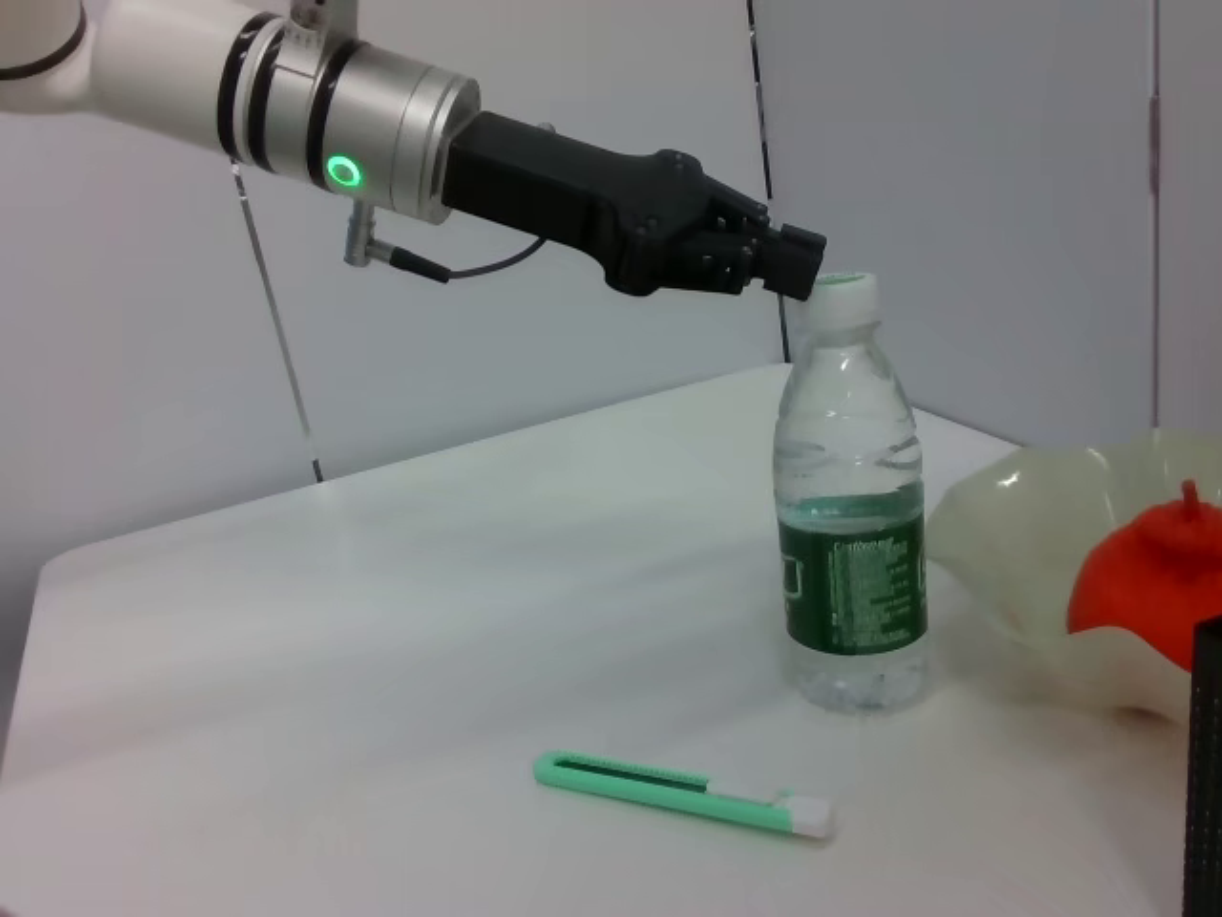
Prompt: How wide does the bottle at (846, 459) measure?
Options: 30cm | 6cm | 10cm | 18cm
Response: 6cm

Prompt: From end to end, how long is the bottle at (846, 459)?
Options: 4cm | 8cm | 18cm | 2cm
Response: 18cm

